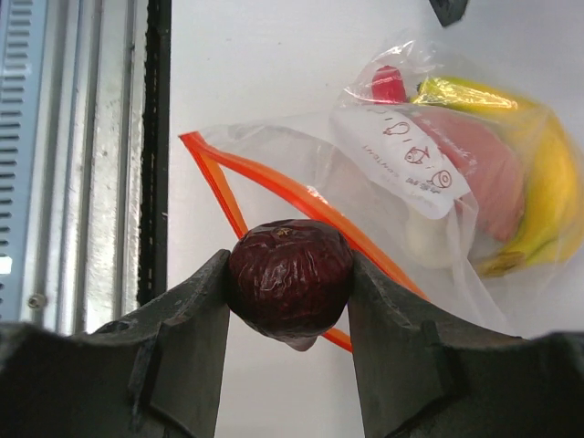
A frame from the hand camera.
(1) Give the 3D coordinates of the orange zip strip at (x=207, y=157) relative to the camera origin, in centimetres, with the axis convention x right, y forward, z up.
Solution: -4.8, 19.8, 3.4
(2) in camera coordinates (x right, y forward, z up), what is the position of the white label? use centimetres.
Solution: 4.9, 18.7, 3.8
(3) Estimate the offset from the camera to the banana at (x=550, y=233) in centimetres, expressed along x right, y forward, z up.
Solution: 18.3, 25.3, -1.0
